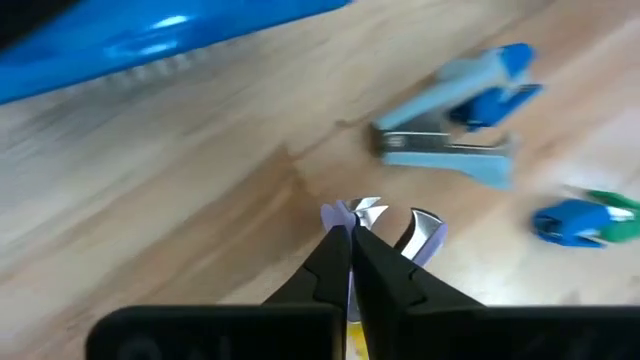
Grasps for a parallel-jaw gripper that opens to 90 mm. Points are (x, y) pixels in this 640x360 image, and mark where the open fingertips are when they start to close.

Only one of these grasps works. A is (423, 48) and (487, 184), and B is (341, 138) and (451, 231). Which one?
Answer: A

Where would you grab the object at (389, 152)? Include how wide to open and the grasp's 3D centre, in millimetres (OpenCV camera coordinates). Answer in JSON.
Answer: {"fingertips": [[432, 18], [480, 206]], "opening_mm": 86, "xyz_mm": [59, -27, 140]}

